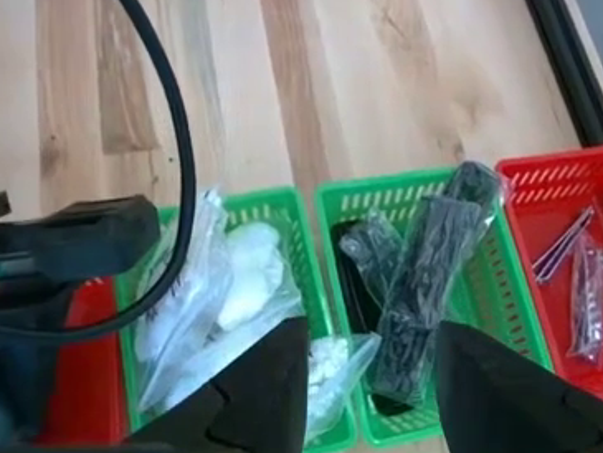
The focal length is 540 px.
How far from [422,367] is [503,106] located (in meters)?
0.224

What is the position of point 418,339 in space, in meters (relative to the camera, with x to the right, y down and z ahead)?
(0.072, 0.069, 0.322)

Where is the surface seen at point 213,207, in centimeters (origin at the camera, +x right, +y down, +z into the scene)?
(-4.8, -1.0, 30.0)

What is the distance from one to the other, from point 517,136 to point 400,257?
0.528ft

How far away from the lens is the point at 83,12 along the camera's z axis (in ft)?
1.423

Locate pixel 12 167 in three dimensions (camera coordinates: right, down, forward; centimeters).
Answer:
(-20.2, -4.1, 38.4)

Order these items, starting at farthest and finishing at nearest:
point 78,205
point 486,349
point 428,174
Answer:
point 428,174
point 78,205
point 486,349

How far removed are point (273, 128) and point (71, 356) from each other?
0.683 ft

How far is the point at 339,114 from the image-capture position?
41.1cm

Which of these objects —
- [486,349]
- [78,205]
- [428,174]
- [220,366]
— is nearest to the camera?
[486,349]

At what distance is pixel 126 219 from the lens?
0.201 meters

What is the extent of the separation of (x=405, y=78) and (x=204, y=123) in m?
0.162

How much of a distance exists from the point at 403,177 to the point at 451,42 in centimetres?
17.3

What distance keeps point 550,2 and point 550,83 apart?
0.247 feet

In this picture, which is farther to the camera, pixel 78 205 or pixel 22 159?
pixel 22 159

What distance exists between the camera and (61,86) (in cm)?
40.8

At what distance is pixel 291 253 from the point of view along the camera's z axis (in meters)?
0.321

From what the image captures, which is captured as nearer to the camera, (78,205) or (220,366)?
(78,205)

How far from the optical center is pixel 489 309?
341mm

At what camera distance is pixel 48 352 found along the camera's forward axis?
241 mm

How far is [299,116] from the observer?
1.342 ft

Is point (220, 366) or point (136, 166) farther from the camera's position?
point (136, 166)

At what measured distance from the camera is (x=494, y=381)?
0.074 m
